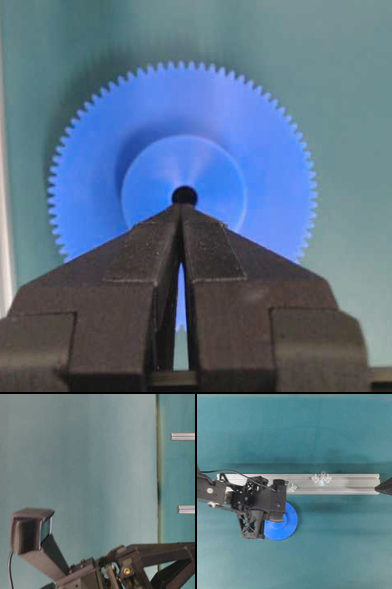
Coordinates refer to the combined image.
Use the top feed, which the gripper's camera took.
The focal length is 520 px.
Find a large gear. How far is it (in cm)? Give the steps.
Location: (270, 154)
Endpoints: (53, 160), (311, 162)
Apparent size = √((311 - 53)² + (162 - 160)²) = 258 px
Real size ≈ 12.3 cm
Depth = focal length · real size / apparent size = 520 · 12.3 / 258 = 24.8 cm
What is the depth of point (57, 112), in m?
0.256
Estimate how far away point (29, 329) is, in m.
0.081
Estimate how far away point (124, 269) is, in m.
0.103
